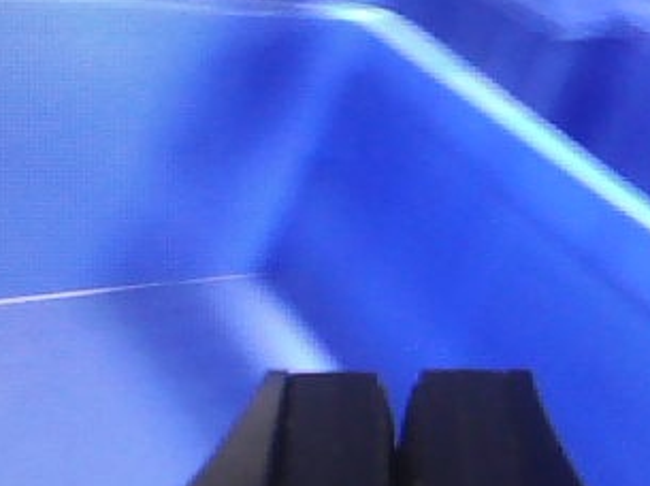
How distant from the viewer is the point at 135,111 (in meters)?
0.461

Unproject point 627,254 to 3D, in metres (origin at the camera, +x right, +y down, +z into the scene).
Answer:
(0.109, 0.004, 0.377)

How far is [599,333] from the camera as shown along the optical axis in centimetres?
39.0

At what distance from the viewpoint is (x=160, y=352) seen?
0.490 metres

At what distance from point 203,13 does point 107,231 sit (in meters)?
0.112

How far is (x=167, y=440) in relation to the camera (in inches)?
17.61

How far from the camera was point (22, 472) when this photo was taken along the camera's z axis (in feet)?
1.346

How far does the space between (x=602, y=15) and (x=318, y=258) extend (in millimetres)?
273

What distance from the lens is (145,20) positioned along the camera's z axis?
441mm

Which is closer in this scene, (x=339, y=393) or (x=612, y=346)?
(x=339, y=393)

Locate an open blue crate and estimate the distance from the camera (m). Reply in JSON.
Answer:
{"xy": [614, 186], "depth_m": 0.401}

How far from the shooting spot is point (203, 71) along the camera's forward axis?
46.9 centimetres

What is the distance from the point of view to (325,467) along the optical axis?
0.095 meters

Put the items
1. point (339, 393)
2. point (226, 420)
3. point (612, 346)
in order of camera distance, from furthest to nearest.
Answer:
point (226, 420), point (612, 346), point (339, 393)

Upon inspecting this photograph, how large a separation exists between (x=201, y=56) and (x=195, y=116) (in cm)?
2.9

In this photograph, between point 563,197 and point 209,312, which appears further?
point 209,312

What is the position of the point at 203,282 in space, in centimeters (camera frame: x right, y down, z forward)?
(-6.1, 2.0, 54.0)

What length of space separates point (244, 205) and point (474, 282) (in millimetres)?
136
